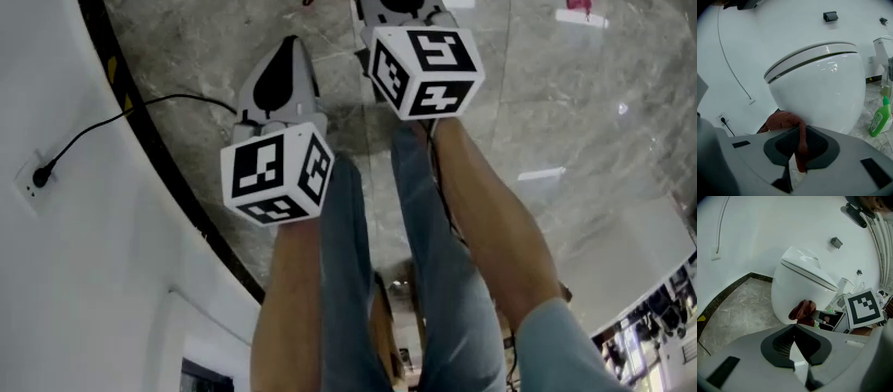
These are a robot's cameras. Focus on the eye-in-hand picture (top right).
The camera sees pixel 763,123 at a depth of 60.6 centimetres.
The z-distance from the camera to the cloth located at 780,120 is 10.6 centimetres.
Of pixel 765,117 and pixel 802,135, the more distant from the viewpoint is pixel 765,117.
